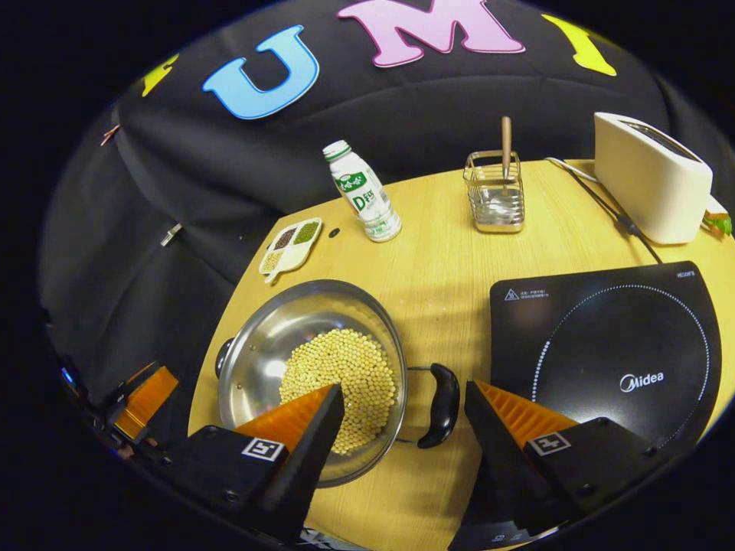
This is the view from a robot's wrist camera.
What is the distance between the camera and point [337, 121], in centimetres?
55.2 centimetres, roughly.
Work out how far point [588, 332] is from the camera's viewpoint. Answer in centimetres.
About 14.0 centimetres.
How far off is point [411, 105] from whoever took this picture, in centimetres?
Point [411, 105] sits about 48.1 centimetres away.
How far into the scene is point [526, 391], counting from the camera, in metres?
About 0.143 metres.
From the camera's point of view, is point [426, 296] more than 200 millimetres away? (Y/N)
Y
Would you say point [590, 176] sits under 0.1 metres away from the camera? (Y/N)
N
